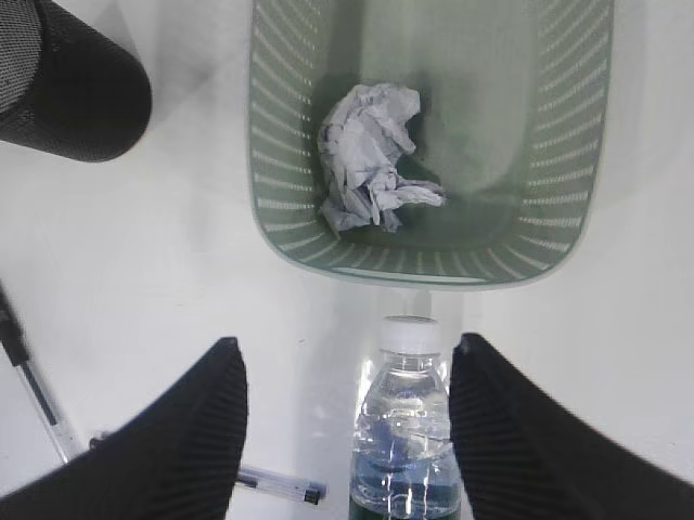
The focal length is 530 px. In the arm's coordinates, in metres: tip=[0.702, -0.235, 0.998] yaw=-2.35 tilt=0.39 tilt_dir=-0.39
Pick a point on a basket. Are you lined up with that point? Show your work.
Basket: pixel (283, 163)
Spot straight below the gripper: (382, 275)
Gap right in the picture ~ -0.053 m
Gap up in the picture ~ 0.056 m
Picture right, in the arm's axes = (cos(yaw), sin(yaw)) = (cos(-2.35), sin(-2.35)) = (-0.703, -0.711)
Picture up, in the arm's axes = (-sin(yaw), cos(yaw)) = (0.711, -0.703)
Move = gap right * picture right + gap up * picture up = -0.053 * (-0.703, -0.711) + 0.056 * (0.711, -0.703) = (0.077, -0.002) m
New position = tip + move = (0.702, -0.235) + (0.077, -0.002) = (0.779, -0.237) m
Distance to move = sqrt(0.077**2 + (-0.002)**2) = 0.077 m
Lined up (within 0.02 m)? 0.077 >= 0.02, so no
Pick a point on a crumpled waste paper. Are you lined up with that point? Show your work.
Crumpled waste paper: pixel (369, 160)
Spot straight below the gripper: (382, 275)
Gap right in the picture ~ -0.008 m
Gap up in the picture ~ 0.057 m
Picture right, in the arm's axes = (cos(yaw), sin(yaw)) = (cos(-2.35), sin(-2.35)) = (-0.703, -0.711)
Picture up, in the arm's axes = (-sin(yaw), cos(yaw)) = (0.711, -0.703)
Move = gap right * picture right + gap up * picture up = -0.008 * (-0.703, -0.711) + 0.057 * (0.711, -0.703) = (0.046, -0.034) m
New position = tip + move = (0.702, -0.235) + (0.046, -0.034) = (0.748, -0.269) m
Distance to move = sqrt(0.046**2 + (-0.034)**2) = 0.057 m
Lined up (within 0.02 m)? 0.057 >= 0.02, so no
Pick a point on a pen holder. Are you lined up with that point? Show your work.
Pen holder: pixel (64, 92)
Spot straight below the gripper: (382, 275)
Gap right in the picture ~ -0.159 m
Gap up in the picture ~ 0.091 m
Picture right, in the arm's axes = (cos(yaw), sin(yaw)) = (cos(-2.35), sin(-2.35)) = (-0.703, -0.711)
Picture up, in the arm's axes = (-sin(yaw), cos(yaw)) = (0.711, -0.703)
Move = gap right * picture right + gap up * picture up = -0.159 * (-0.703, -0.711) + 0.091 * (0.711, -0.703) = (0.176, 0.049) m
New position = tip + move = (0.702, -0.235) + (0.176, 0.049) = (0.878, -0.186) m
Distance to move = sqrt(0.176**2 + 0.049**2) = 0.183 m
Lined up (within 0.02 m)? 0.183 >= 0.02, so no
